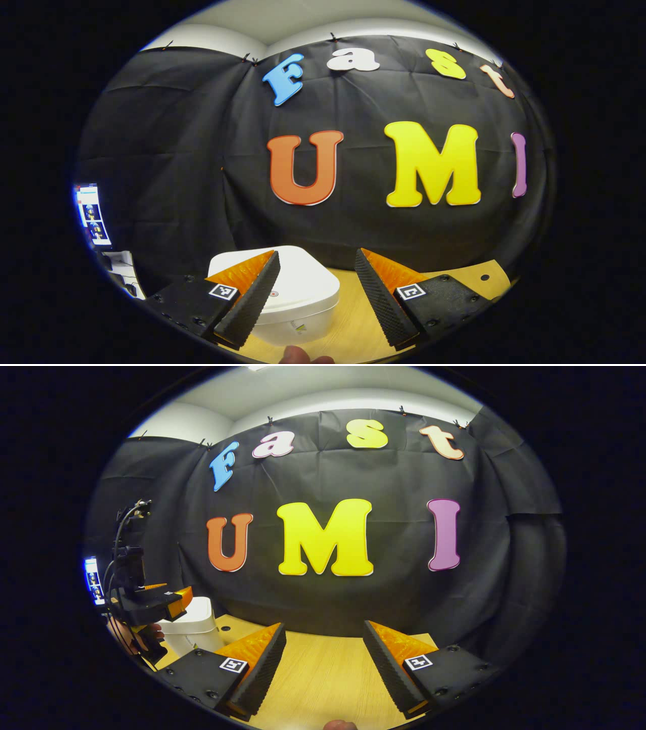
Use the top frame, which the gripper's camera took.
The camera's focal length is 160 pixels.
A string stretched from the spot at pixel 343,229 to the spot at pixel 322,121 would measure 0.435 meters.
The spot at pixel 322,121 appears at a camera distance of 0.549 meters.
The camera is separated from the spot at pixel 343,229 by 0.517 meters.
The estimated depth of the spot at pixel 327,115 from the camera is 0.545 meters.
The range from the camera to the spot at pixel 392,89 is 0.440 meters.
